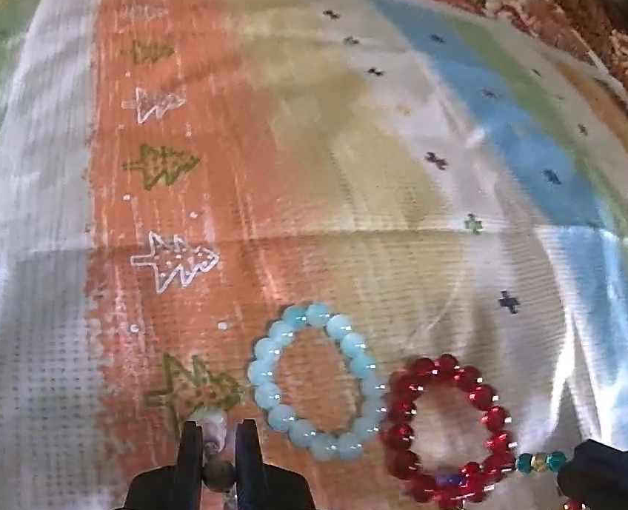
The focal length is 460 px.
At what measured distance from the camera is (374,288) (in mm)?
235

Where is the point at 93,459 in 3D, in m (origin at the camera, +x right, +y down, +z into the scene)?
(-0.082, 0.076, 0.144)

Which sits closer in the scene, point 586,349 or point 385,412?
point 385,412

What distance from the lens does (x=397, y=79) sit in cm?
38.3

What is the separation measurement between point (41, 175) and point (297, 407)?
7.28 inches

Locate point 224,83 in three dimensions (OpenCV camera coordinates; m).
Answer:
(-0.059, -0.126, 0.310)

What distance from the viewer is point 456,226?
0.284 m

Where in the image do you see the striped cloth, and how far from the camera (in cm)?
[284,171], 26.8 cm

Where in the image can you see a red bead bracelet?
(446, 425)

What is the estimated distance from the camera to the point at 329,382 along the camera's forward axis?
0.197 meters

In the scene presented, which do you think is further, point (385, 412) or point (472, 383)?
point (472, 383)

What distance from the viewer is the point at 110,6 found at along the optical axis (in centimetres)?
35.1

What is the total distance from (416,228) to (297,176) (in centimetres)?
7.7

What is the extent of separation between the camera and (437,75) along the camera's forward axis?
42.0 centimetres

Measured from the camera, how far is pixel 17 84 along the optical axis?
0.261 meters

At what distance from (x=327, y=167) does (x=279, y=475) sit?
0.218m

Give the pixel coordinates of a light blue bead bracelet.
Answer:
[318, 382]

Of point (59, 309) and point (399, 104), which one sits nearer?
point (59, 309)

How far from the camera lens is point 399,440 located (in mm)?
189

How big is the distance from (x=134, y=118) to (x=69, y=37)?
133 mm
